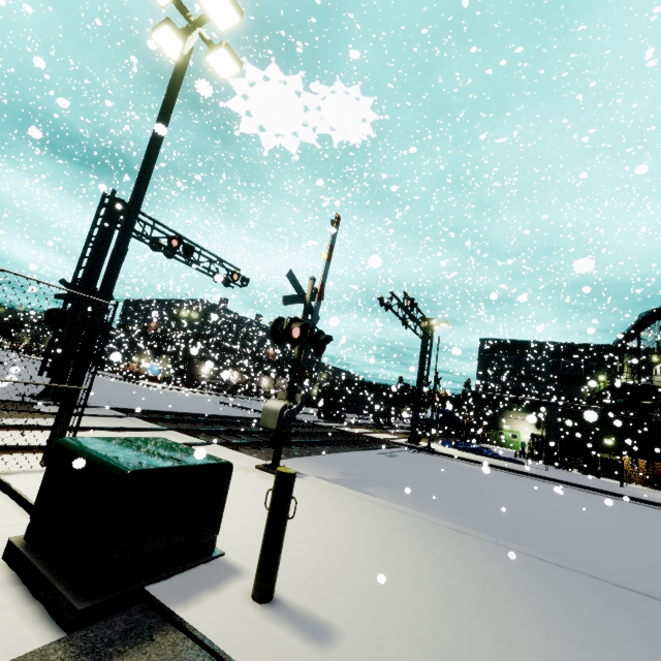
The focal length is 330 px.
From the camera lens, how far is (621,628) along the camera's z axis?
149 inches

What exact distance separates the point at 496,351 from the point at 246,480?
4862 centimetres

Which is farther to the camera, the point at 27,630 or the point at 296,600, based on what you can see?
the point at 296,600

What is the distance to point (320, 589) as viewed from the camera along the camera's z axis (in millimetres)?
3449

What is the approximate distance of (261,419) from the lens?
317 inches

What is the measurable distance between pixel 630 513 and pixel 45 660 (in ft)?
59.4

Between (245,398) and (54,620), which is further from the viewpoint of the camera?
(245,398)

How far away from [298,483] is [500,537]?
4.51m

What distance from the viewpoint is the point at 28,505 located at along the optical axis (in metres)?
4.29

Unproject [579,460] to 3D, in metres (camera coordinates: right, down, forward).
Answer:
(20.28, 10.54, 26.88)

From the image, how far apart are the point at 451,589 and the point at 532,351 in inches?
1954

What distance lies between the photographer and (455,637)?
3084mm

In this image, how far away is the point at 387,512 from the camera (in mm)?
6492

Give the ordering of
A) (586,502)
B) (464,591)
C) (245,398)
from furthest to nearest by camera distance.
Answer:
1. (245,398)
2. (586,502)
3. (464,591)

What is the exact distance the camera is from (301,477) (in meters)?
8.00

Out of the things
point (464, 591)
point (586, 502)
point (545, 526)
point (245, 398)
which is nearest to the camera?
point (464, 591)

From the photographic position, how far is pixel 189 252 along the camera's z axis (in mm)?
17031

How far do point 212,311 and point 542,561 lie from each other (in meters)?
59.2

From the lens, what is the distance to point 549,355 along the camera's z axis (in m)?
44.6

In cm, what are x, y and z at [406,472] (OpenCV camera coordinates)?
(299, 559, 1300)

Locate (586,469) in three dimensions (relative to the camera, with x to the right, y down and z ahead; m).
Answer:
(19.41, 10.55, 25.09)

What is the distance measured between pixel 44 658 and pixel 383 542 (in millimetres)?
4007

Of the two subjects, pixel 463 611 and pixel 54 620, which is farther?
pixel 463 611
